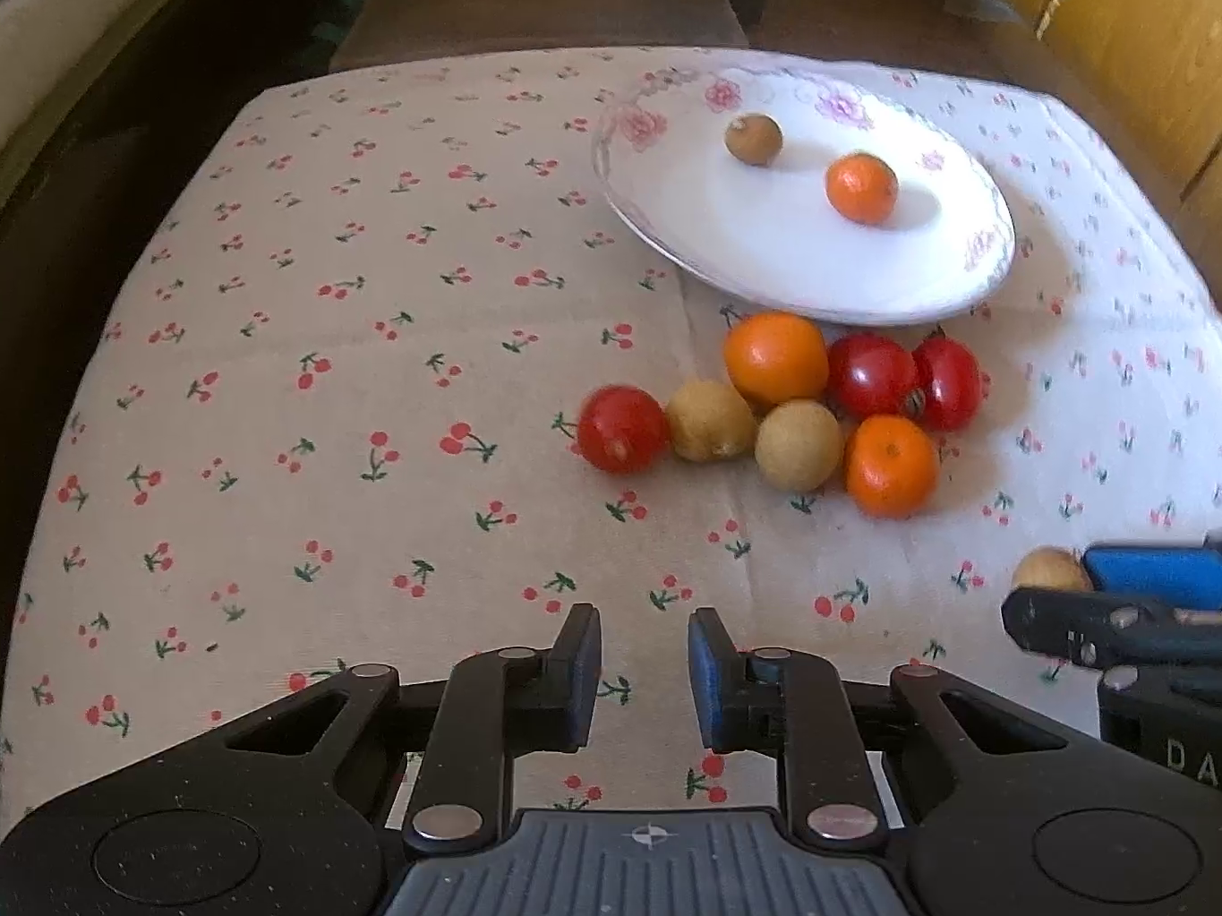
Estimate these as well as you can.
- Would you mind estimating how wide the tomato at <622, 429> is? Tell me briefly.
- Maybe 2.8 cm.
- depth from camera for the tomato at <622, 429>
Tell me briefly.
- I'd estimate 20.0 cm.
